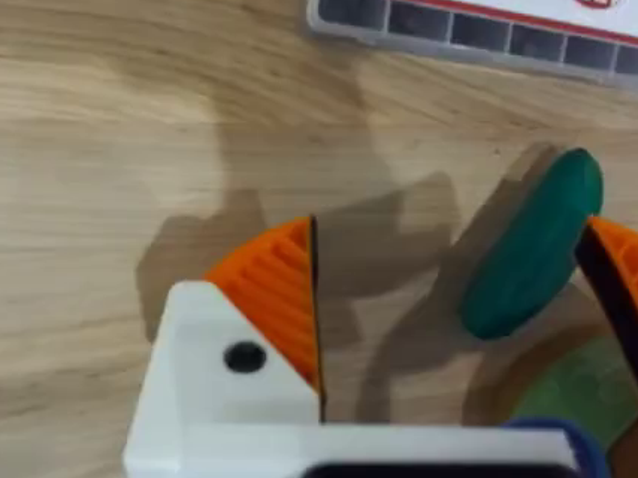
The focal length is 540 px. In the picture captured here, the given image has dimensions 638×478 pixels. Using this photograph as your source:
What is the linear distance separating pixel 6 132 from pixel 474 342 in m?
0.209

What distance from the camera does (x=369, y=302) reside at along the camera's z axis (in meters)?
0.234

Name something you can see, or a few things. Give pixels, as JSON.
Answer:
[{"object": "clear compartment box", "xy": [528, 9]}]

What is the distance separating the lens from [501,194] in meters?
0.244

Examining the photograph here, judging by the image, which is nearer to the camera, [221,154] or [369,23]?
[369,23]

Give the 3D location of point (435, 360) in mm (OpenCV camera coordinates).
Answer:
(53, 56, 249)

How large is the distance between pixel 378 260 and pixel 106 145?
0.382 ft

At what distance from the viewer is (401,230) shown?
0.763 ft

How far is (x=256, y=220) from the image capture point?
214 millimetres

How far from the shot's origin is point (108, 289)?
0.202 m

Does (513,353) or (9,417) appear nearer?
(9,417)

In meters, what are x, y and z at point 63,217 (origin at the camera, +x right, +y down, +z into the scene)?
(-0.091, -0.008, 0.194)

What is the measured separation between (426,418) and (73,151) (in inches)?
7.43

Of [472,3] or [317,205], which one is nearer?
[472,3]

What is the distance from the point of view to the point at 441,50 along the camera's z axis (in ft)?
0.629

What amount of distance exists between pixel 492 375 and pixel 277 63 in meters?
0.173

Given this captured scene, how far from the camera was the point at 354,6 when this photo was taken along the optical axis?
7.07 inches

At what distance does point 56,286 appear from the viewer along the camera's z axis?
0.646 ft
